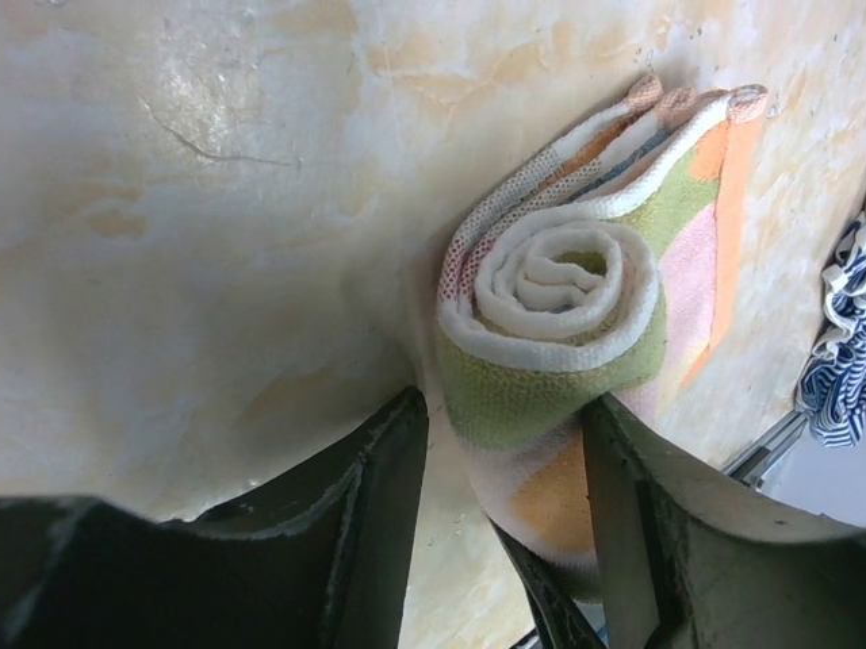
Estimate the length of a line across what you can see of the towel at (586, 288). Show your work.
True span ≈ 13.1 cm
Edge pixels: (479, 499), (688, 90)
Span in the image = sqrt((688 - 479)^2 + (499 - 90)^2) = 459 px
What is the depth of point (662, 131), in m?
0.163
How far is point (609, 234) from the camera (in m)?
0.139
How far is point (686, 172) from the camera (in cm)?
16.7
